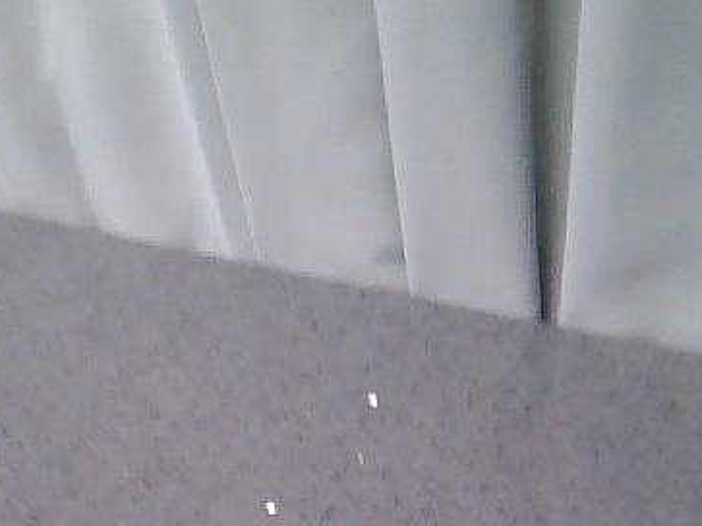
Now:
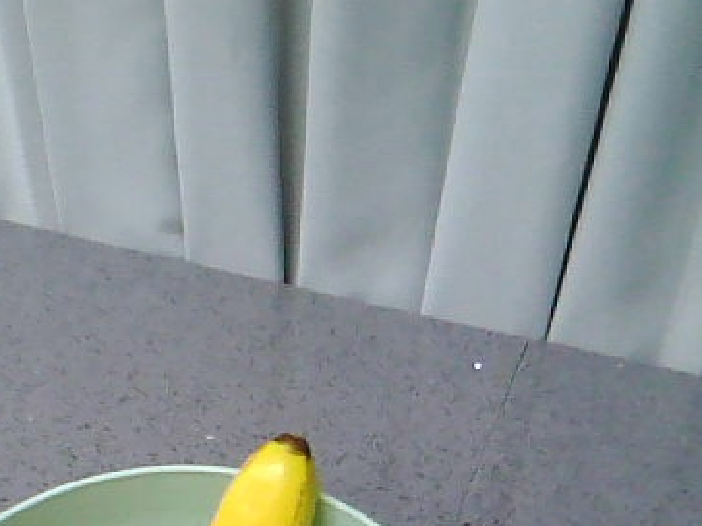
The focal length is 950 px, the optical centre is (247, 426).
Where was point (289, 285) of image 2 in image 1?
[547, 324]
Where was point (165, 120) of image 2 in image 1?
[377, 128]
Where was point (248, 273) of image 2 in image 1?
[492, 309]
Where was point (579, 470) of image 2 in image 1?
out of view
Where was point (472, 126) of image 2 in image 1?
out of view
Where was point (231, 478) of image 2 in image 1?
out of view
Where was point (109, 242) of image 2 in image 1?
[315, 275]
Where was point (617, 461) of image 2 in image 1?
out of view
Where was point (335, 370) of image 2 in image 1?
[619, 461]
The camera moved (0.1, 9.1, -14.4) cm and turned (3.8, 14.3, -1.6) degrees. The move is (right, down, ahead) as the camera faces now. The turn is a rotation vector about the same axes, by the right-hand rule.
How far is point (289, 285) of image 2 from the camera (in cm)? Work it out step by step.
Same point in image 1: (547, 324)
Lens distortion: small
With the camera's turn undone = (547, 324) rotated by (-3.8, -14.3, 1.6) degrees = (301, 396)
Parallax in y = 396 - 285 = 111 px
Pixels from centre = 396 - 426 = -30 px
Depth = (focal length * move down - pixels from centre * move ahead) / parallax = (950 * 9.1 - (-30) * (-14.4)) / 111 = (8645 - 432) / 111 = 8213 / 111 = 74.0 cm
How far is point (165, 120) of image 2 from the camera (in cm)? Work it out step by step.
Same point in image 1: (377, 128)
Lens distortion: small
With the camera's turn undone = (377, 128) rotated by (-3.8, -14.3, 1.6) degrees = (146, 197)
Parallax in y = 197 - 120 = 77 px
Pixels from centre = 197 - 426 = -229 px
Depth = (focal length * move down - pixels from centre * move ahead) / parallax = (950 * 9.1 - (-229) * (-14.4)) / 77 = (8645 - 3297.6) / 77 = 5347.4 / 77 = 69.4 cm
